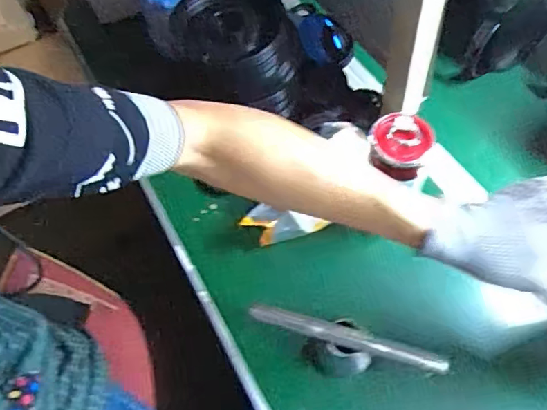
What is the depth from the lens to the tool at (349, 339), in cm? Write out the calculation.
Edges: (249, 311), (450, 366)
Actual span across the line of sight ~ 21.1 cm
Apparent span = sqrt((450 - 249)**2 + (366 - 311)**2) = 208 px
Focal length ~ 510 px
Distance = focal length * actual span / apparent span = 510 * 21.1 / 208 = 51.7 cm
